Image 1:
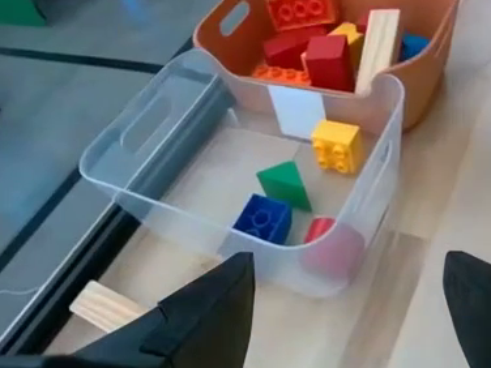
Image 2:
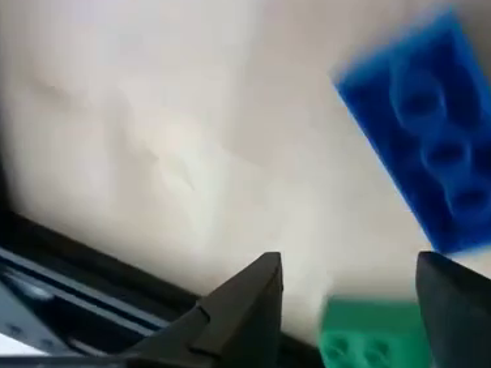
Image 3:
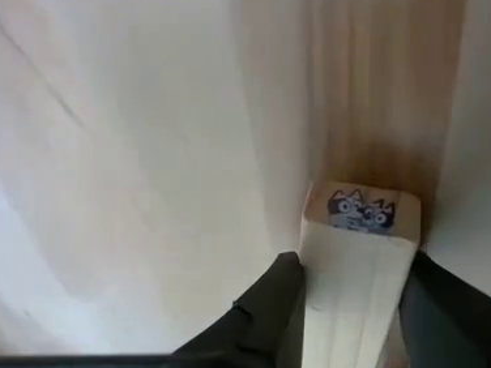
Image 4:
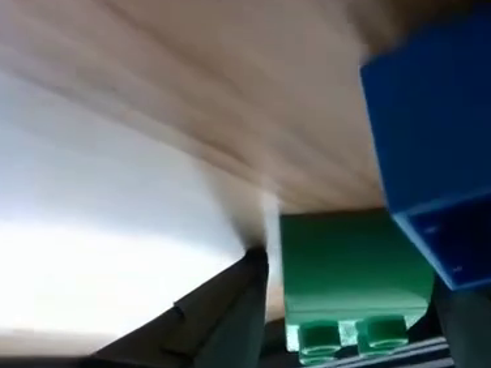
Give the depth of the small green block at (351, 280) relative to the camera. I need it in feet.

Looking through the camera, the small green block at (351, 280) is about 0.3 ft away.

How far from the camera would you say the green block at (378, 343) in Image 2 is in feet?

Looking through the camera, the green block at (378, 343) in Image 2 is about 0.5 ft away.

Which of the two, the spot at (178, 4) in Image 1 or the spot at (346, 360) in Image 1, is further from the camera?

Ranking the spot at (178, 4) in Image 1 and the spot at (346, 360) in Image 1 by depth, the farther comes out as the spot at (178, 4) in Image 1.

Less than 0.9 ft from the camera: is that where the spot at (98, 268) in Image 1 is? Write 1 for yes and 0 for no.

0

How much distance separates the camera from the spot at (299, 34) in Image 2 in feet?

The spot at (299, 34) in Image 2 appears at a camera distance of 0.4 ft.

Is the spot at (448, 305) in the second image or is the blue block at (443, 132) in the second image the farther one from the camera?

Between the spot at (448, 305) in the second image and the blue block at (443, 132) in the second image, the more distant from the lens is the blue block at (443, 132) in the second image.

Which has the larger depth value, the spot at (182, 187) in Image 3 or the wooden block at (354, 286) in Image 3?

For the spot at (182, 187) in Image 3 versus the wooden block at (354, 286) in Image 3, the deeper object is the spot at (182, 187) in Image 3.

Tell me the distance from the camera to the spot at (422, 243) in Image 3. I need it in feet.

The distance from the camera to the spot at (422, 243) in Image 3 comes out to 0.3 ft.

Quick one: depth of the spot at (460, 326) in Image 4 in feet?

The distance from the camera to the spot at (460, 326) in Image 4 is 0.3 ft.

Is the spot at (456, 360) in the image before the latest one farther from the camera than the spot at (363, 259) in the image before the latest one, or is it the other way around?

Measured from the camera, the farther of the spot at (456, 360) in the image before the latest one and the spot at (363, 259) in the image before the latest one is the spot at (363, 259) in the image before the latest one.

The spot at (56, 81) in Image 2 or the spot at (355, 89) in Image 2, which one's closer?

Between the spot at (355, 89) in Image 2 and the spot at (56, 81) in Image 2, the one more in the foreground is the spot at (355, 89) in Image 2.

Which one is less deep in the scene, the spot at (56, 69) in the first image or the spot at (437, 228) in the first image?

Measured from the camera, the closer of the spot at (56, 69) in the first image and the spot at (437, 228) in the first image is the spot at (437, 228) in the first image.

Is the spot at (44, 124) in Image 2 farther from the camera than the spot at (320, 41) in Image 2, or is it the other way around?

Given the spot at (44, 124) in Image 2 and the spot at (320, 41) in Image 2, the farther one from the lens is the spot at (44, 124) in Image 2.

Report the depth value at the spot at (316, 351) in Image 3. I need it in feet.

Seen from the camera, the spot at (316, 351) in Image 3 lies at a depth of 0.4 ft.

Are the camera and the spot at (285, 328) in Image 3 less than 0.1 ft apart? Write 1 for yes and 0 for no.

0

